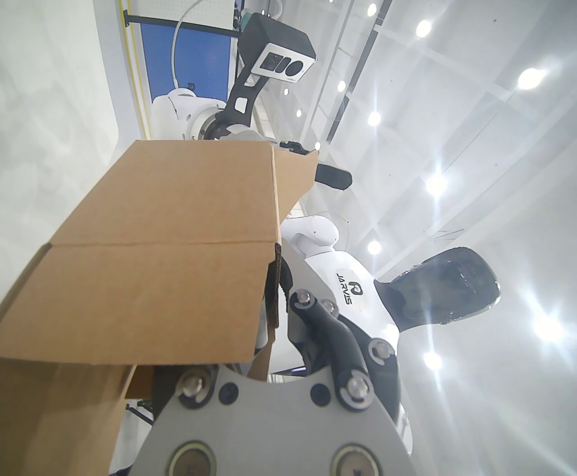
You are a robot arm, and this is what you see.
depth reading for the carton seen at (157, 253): 0.06 m
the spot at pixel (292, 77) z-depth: 0.21 m
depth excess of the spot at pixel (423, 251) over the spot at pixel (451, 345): 0.82 m
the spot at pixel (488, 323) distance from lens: 2.98 m
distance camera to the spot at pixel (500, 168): 3.22 m
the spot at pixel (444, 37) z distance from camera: 3.26 m
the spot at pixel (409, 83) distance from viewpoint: 3.95 m
